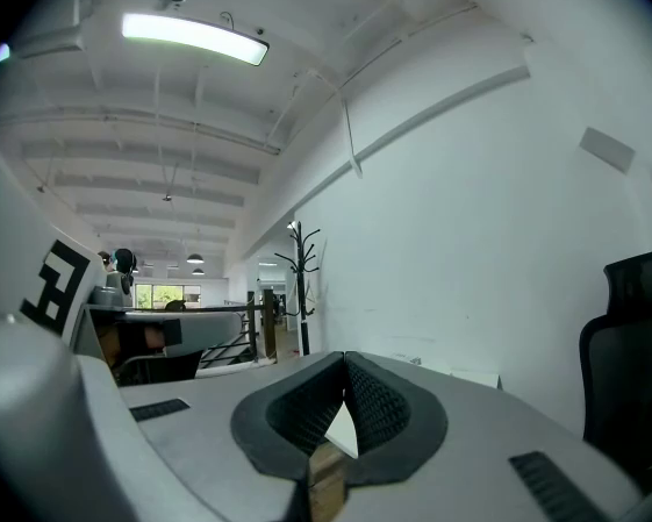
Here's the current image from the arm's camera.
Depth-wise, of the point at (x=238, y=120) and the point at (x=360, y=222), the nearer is the point at (x=360, y=222).
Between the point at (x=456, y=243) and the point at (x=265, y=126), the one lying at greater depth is the point at (x=265, y=126).
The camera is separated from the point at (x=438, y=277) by 745mm.
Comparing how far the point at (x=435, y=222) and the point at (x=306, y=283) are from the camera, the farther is the point at (x=306, y=283).
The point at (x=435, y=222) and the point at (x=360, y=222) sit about 524mm from each other.
